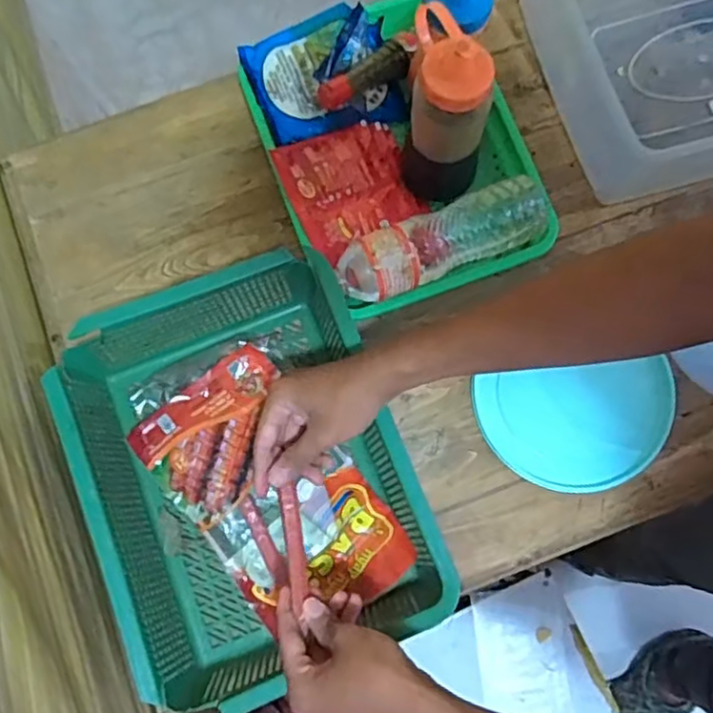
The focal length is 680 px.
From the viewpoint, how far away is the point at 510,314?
0.464 meters

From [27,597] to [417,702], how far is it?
10.95 inches

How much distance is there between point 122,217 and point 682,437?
1.994 feet

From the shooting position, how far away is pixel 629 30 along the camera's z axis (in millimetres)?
745

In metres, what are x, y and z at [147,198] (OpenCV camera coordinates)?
(-0.222, -0.167, 0.722)

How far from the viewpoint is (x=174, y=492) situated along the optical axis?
0.647 meters

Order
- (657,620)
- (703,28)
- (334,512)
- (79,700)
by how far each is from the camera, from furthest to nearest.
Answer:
(657,620) > (703,28) > (334,512) > (79,700)

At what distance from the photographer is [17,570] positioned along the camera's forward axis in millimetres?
478

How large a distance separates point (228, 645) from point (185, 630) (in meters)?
0.041

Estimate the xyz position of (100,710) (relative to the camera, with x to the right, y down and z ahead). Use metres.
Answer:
(-0.197, 0.273, 0.525)

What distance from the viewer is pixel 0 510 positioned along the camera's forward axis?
19.09 inches

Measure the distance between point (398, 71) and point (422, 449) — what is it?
38.7 cm

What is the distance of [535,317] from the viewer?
1.512 feet

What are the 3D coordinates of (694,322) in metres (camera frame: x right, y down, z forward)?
(0.214, -0.021, 0.433)

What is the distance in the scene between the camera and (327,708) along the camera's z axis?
45.6cm

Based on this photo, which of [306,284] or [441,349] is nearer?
[441,349]

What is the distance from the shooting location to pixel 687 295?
0.424 m

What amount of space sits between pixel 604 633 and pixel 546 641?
1.617ft

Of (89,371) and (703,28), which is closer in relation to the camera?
(89,371)

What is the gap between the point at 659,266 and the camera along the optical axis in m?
0.424

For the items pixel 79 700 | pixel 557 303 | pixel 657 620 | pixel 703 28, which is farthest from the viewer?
pixel 657 620

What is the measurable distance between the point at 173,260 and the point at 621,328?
45.2cm
